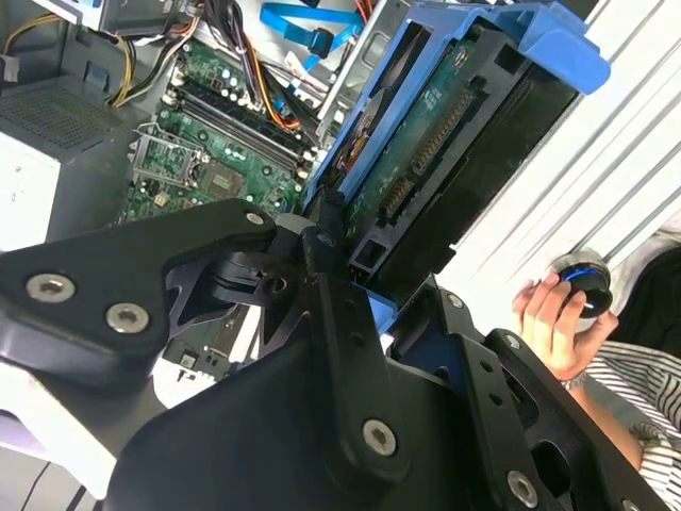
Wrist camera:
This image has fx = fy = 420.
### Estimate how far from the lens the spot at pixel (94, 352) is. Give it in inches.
In camera coordinates, the spot at pixel (94, 352) has a depth of 2.5 inches.

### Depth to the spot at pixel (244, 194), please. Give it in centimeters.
In this image, the depth of the spot at pixel (244, 194) is roughly 47.3 centimeters.

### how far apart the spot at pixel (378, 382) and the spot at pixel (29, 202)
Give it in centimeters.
The 3D distance between the spot at pixel (378, 382) and the spot at pixel (29, 202) comes to 37.2 centimeters.

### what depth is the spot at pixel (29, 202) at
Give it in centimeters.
The spot at pixel (29, 202) sits 33.6 centimeters from the camera.

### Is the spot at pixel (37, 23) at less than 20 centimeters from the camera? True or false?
false

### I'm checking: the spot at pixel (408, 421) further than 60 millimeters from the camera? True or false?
true

